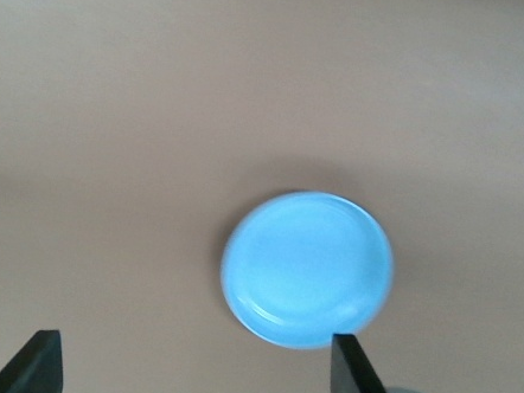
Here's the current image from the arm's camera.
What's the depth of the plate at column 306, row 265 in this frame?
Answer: roughly 22.0 inches
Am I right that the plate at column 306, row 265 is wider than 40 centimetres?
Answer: nope
